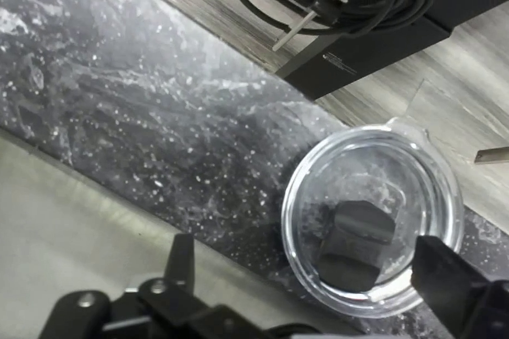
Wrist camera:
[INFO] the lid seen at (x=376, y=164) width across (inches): 3.4
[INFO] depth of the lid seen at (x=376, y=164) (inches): 7.8
